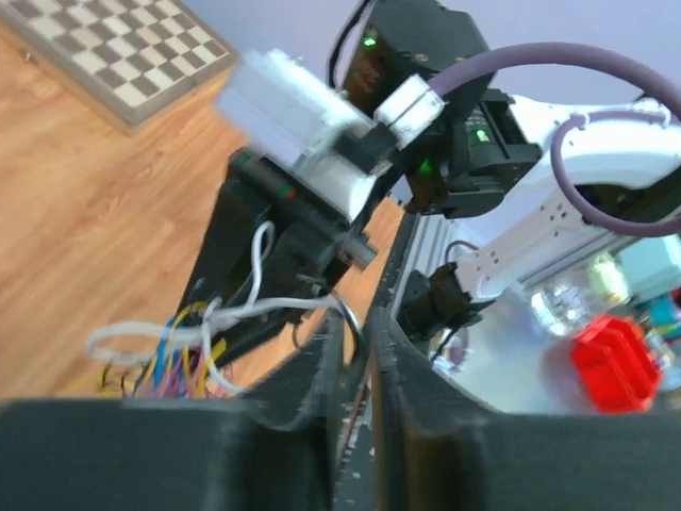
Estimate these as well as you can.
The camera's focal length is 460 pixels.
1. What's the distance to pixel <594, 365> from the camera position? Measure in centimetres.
Roughly 91.1 centimetres.
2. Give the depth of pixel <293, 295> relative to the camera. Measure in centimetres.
I'd estimate 21.7 centimetres.
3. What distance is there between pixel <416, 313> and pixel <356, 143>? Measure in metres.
I get 0.563 metres.
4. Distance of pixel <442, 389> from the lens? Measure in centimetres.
Approximately 8.1 centimetres.
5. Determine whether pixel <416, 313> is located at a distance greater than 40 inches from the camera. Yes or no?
No.
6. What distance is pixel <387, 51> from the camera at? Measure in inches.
Estimated at 8.0 inches.
